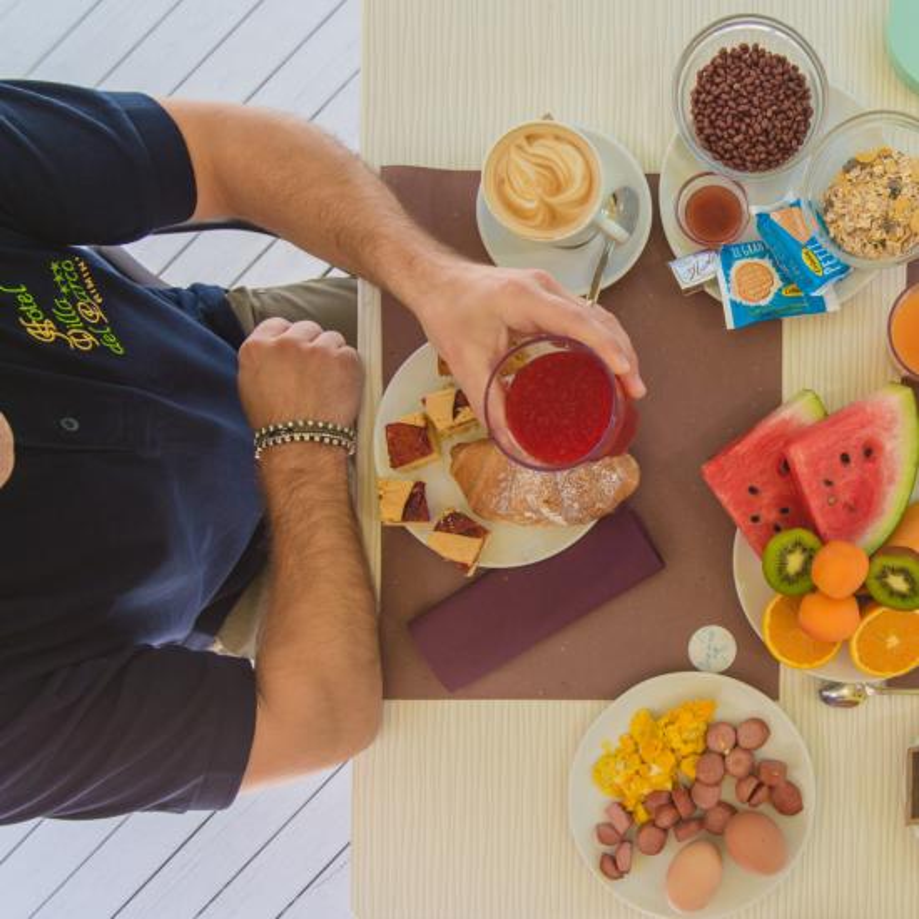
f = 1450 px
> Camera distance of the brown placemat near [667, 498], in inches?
Roughly 43.7 in from the viewpoint.
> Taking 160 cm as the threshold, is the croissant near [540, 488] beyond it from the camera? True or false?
False
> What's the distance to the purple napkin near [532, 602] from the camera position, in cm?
Approximately 110.9 cm.
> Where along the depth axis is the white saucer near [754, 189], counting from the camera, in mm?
1105 mm from the camera.
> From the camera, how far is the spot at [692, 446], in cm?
Around 110.9 cm.
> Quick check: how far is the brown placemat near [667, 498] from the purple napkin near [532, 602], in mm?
About 130 mm.
